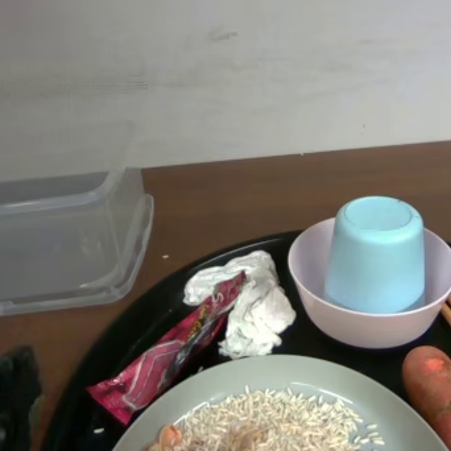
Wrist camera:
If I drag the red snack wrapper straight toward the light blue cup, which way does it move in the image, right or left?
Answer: Right
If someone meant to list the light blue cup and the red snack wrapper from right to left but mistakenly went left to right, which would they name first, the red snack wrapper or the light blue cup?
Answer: The red snack wrapper
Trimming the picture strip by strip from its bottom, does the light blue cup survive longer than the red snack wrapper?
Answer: Yes
